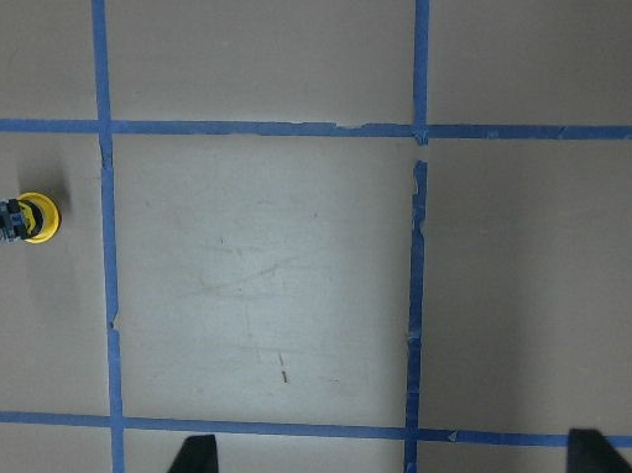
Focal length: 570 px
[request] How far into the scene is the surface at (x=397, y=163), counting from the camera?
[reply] 42.6 cm
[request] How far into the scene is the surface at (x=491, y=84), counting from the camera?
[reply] 41.1 cm
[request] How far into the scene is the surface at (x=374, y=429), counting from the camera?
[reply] 45.8 cm
